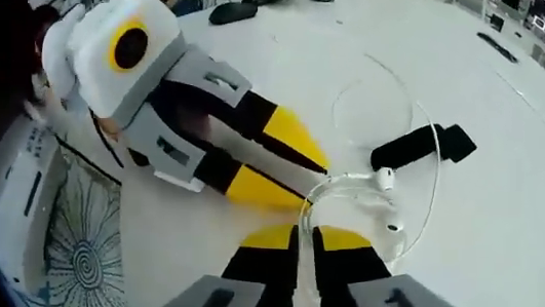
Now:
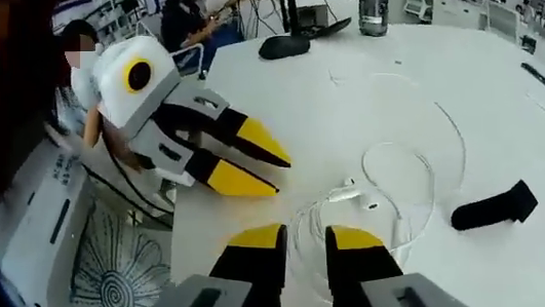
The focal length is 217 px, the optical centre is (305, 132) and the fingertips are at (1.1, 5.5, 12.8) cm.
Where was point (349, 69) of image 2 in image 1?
[292, 30]
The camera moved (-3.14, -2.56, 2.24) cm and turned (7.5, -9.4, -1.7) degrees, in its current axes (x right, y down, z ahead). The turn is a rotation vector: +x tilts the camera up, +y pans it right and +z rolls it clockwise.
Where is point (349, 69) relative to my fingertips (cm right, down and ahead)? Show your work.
In image 1: (292, 30)
Lens distortion: too large to triangulate
Depth ≈ 32.4 cm
Right of the camera ≈ 6.9 cm
Down from the camera ≈ -9.8 cm
From the fingertips = (right, down, depth) - fingertips = (6.9, -9.8, 32.4) - (1.1, 5.5, 12.8) = (5.8, -15.3, 19.6) cm
Between the fingers? no
